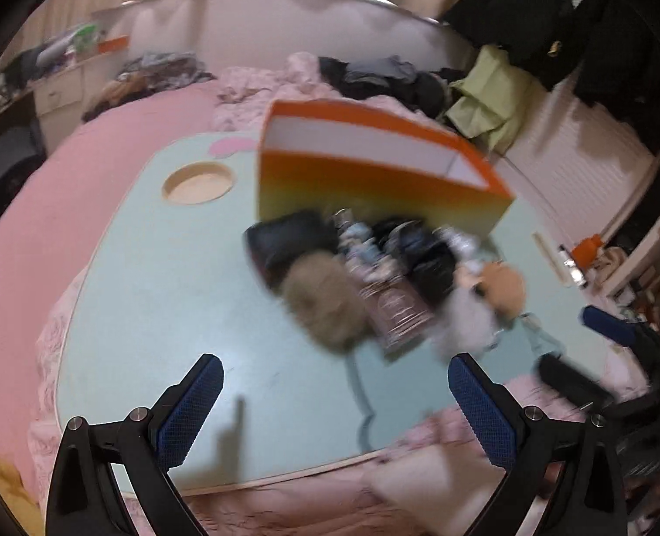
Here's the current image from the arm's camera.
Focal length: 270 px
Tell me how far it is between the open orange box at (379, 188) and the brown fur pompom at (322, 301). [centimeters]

Roughly 9.9 cm in a straight line.

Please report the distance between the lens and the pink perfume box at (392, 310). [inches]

Roughly 6.5 in from the viewpoint.

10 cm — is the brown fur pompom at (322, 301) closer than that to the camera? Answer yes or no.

No.

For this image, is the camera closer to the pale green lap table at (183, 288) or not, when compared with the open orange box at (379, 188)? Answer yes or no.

Yes.

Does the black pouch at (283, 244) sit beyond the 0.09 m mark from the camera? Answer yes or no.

Yes.

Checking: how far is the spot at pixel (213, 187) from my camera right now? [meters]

Roughly 0.252 m from the viewpoint.

